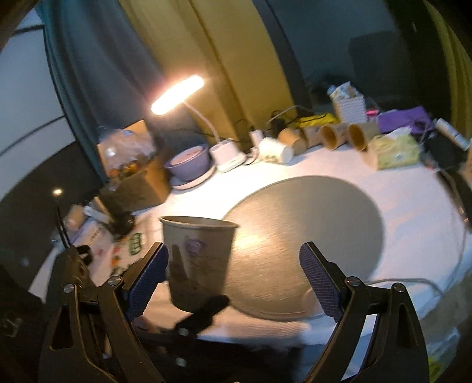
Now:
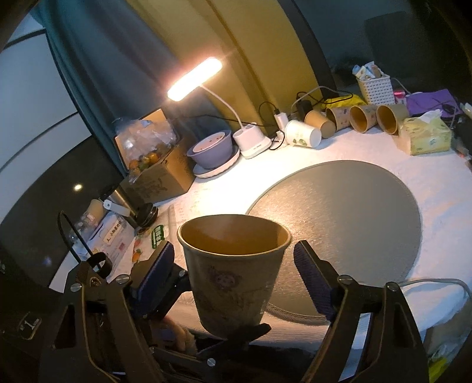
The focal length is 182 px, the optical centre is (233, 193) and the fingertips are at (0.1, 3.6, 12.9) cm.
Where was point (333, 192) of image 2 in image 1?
[300, 204]
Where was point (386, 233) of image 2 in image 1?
[350, 240]
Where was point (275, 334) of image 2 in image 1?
[246, 331]
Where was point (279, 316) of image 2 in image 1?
[248, 314]
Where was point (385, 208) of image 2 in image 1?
[349, 218]
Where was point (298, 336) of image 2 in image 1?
[267, 332]
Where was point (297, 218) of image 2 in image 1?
[265, 227]
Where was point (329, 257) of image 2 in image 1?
[294, 262]
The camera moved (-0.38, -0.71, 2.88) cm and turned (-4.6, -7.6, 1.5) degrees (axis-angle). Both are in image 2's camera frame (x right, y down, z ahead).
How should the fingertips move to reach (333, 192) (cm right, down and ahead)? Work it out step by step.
In image 1: (300, 204)
Lens distortion: too large to triangulate
Depth ≈ 28.6 cm
Right of the camera ≈ 17.6 cm
Down from the camera ≈ 0.0 cm
From the fingertips = (right, down, depth) - fingertips = (17.6, 0.0, 28.6) - (0.1, 3.6, 12.9) = (17.5, -3.6, 15.7) cm
Between the fingers? no
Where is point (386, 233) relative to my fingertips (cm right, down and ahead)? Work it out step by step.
In image 1: (350, 240)
Lens distortion: too large to triangulate
Depth ≈ 17.7 cm
Right of the camera ≈ 20.7 cm
Down from the camera ≈ 5.5 cm
From the fingertips = (right, down, depth) - fingertips = (20.7, 5.5, 17.7) - (0.1, 3.6, 12.9) = (20.6, 1.9, 4.8) cm
Between the fingers? no
